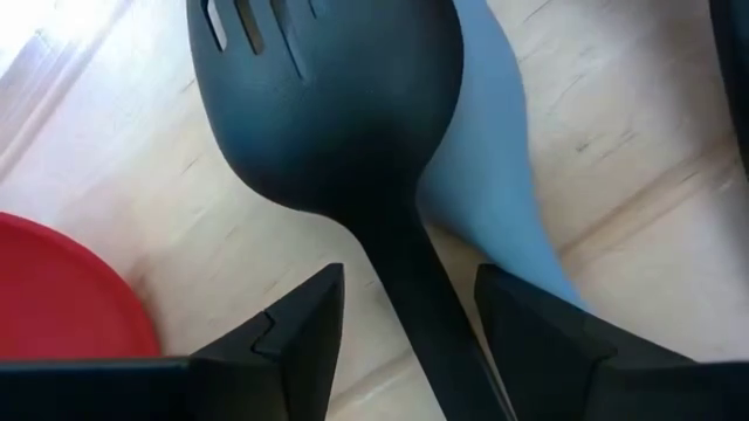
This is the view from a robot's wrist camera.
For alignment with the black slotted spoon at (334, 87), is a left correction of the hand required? yes
